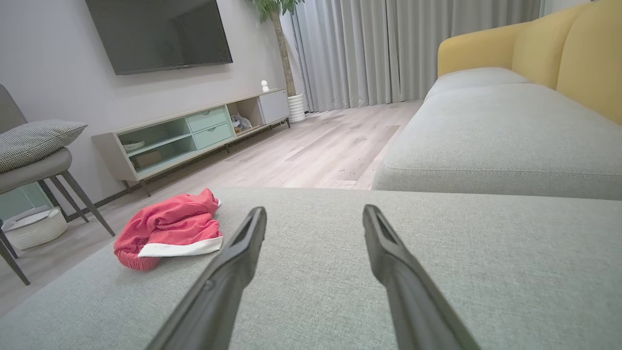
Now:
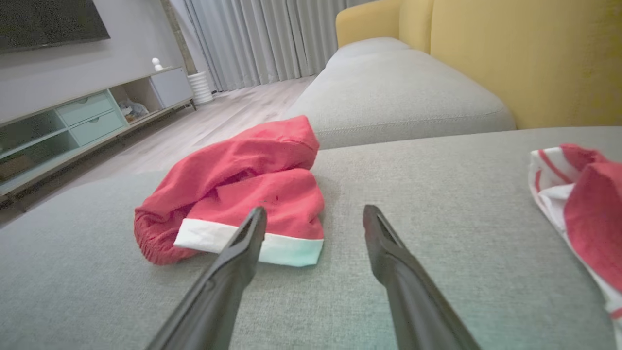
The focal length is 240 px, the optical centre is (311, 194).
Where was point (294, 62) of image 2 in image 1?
[387, 88]
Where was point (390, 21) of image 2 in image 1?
[503, 50]
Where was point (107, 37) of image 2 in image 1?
[230, 61]
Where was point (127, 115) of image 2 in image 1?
[235, 128]
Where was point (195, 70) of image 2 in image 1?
[294, 92]
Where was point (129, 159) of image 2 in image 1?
[232, 165]
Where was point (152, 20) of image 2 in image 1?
[266, 48]
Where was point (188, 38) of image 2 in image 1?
[292, 64]
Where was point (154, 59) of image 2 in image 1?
[263, 81]
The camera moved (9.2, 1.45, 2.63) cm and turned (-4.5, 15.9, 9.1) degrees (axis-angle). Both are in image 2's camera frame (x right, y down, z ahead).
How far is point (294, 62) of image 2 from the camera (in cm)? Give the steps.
Match in image 1: (387, 88)
Lens distortion: small
With the camera's turn undone = (387, 88) rotated by (4.5, -15.9, -9.1) degrees = (301, 64)
Shift in x = 301 - 294 = 7 px, too small to triangulate
Depth ≈ 328.3 cm
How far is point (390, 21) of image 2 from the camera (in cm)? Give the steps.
Match in image 1: (503, 50)
Lens distortion: too large to triangulate
Depth ≈ 217.2 cm
